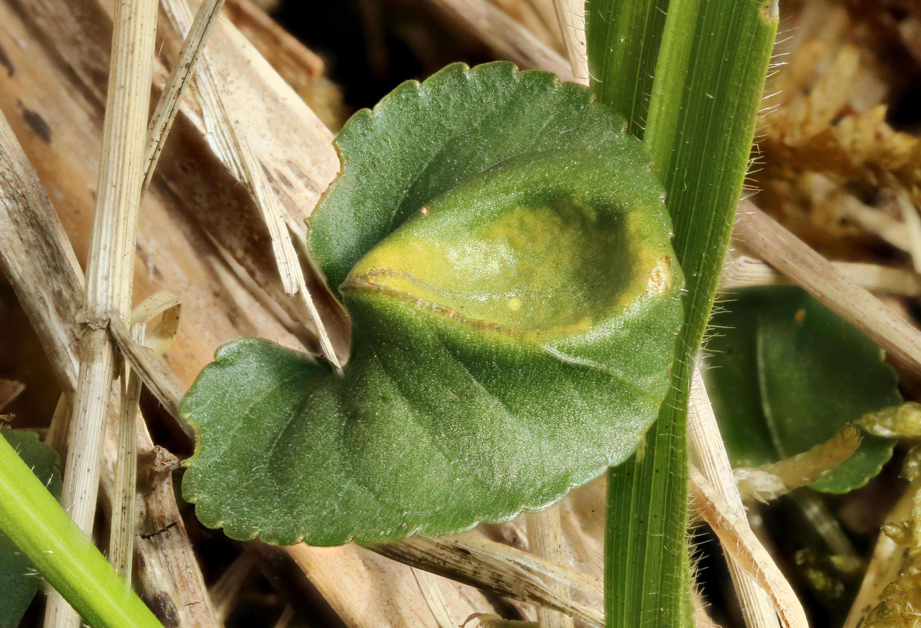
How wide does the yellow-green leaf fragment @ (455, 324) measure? approx. 0.024 m
